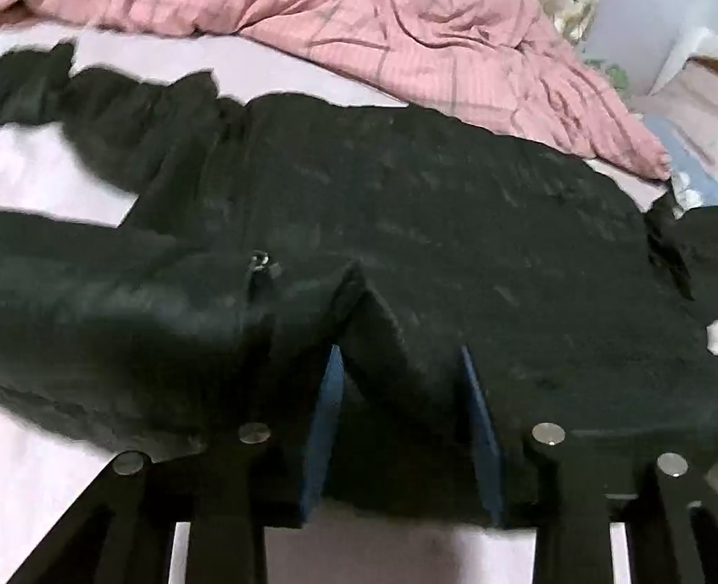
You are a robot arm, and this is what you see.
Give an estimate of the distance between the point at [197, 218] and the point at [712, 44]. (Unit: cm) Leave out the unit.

165.8

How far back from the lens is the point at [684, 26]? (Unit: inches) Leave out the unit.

38.8

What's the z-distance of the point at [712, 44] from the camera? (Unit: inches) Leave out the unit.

35.1

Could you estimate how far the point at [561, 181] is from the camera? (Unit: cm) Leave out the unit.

43.9

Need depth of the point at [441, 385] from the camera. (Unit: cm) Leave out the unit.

11.2

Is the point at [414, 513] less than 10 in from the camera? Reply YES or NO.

YES.

